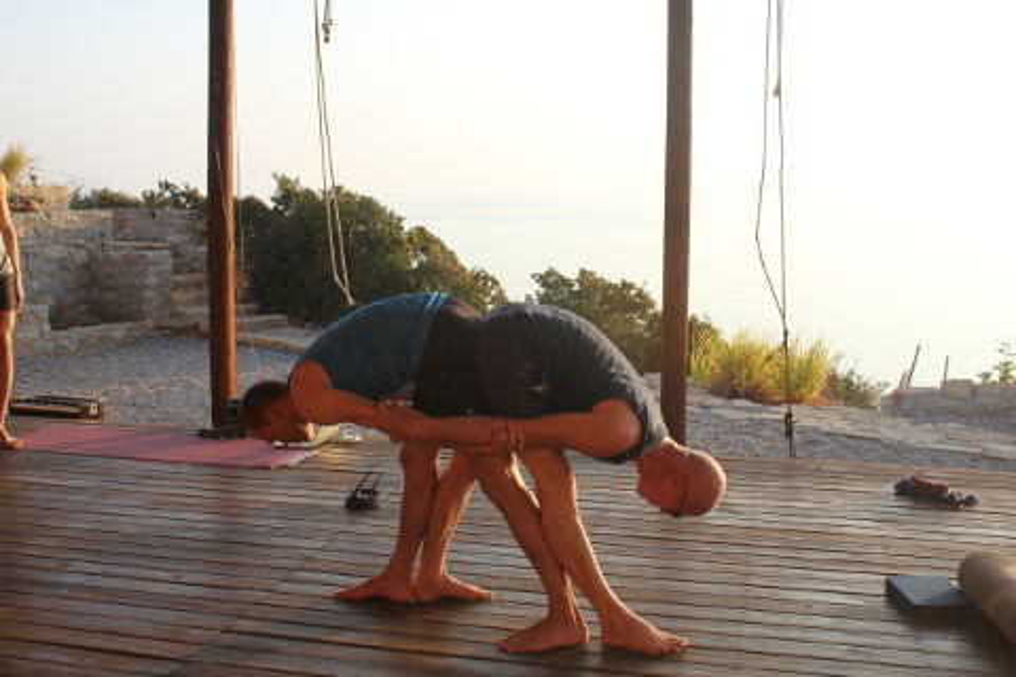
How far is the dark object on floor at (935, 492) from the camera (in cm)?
393.4
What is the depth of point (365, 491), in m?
3.775
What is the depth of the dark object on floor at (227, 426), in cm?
493.0
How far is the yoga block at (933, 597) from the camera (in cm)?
283.0
